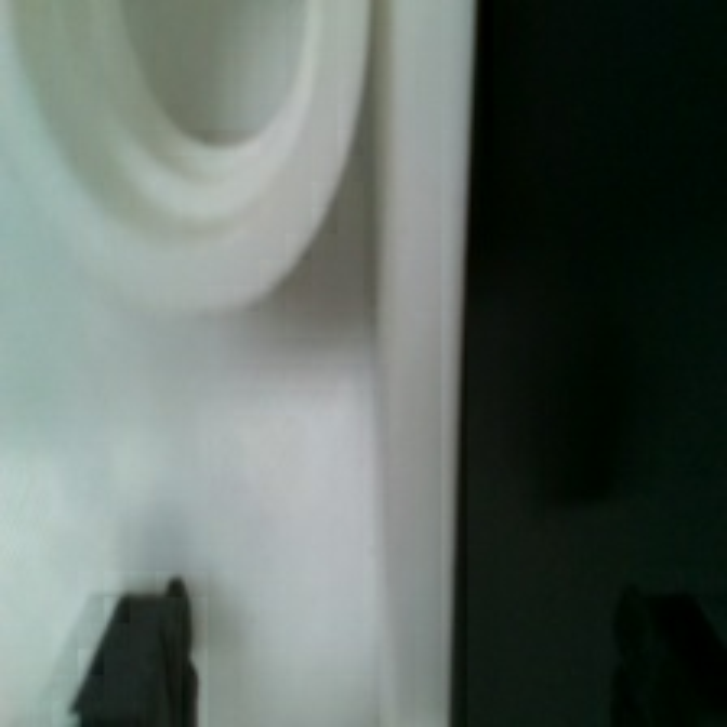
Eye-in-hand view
Operator: Looking at this photo, what's the depth of the round socket near (x=202, y=82) in metres? A rough figure will do. Just the number.
Robot: 0.07
Operator: depth of the panel near (x=196, y=423)
Measure in metres. A rough figure will do. Just the number.
Robot: 0.08
Operator: distance camera the spot at (x=144, y=556)
Measure in metres. A rough figure will do. Just the number.
Robot: 0.08
Operator: The round socket near (x=202, y=82) and the spot at (x=147, y=397): distance in metres? A rough figure will do. Just the number.
Robot: 0.03
